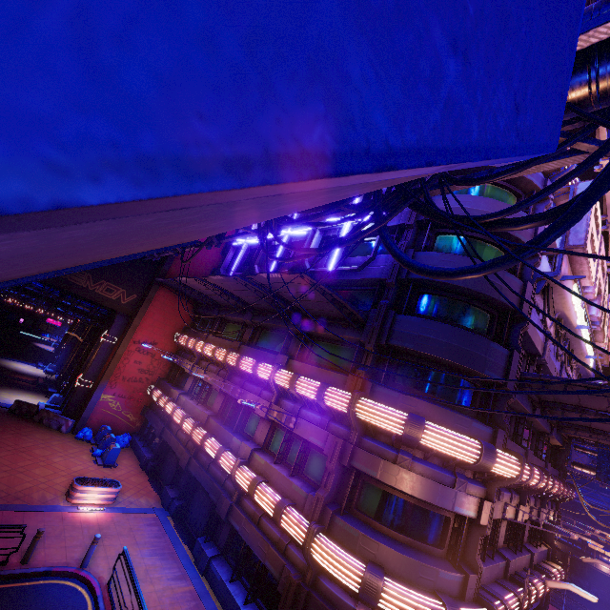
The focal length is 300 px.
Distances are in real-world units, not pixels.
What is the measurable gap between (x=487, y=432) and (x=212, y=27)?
13.3 m

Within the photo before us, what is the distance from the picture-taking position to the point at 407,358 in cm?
1209

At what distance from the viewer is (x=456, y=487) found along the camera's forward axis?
10180 mm

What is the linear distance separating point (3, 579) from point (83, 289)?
1865 cm

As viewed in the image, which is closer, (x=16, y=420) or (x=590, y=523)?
(x=16, y=420)

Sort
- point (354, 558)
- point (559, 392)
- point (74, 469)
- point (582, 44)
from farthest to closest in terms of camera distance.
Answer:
point (74, 469), point (354, 558), point (582, 44), point (559, 392)

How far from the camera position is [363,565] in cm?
932

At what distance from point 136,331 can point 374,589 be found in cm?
2307

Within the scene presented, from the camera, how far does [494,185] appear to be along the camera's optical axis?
14.0 m

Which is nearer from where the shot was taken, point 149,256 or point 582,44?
point 582,44

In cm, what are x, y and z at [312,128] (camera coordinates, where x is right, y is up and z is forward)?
(1, 34, 59)

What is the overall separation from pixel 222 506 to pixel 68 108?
1728cm

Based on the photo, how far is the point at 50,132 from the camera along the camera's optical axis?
343 mm

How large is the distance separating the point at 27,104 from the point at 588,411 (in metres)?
20.0

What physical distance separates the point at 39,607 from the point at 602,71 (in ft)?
60.5

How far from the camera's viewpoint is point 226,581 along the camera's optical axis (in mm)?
12500

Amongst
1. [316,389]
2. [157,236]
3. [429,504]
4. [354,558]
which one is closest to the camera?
[157,236]

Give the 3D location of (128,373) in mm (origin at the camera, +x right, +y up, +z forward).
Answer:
(-14157, -5457, 24422)

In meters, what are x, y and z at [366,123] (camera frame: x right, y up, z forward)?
(0.14, 0.42, 0.70)

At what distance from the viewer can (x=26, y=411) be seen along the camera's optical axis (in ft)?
71.8

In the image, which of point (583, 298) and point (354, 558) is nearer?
point (583, 298)

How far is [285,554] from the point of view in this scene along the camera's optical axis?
11.5 m

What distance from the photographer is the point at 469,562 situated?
10297 millimetres
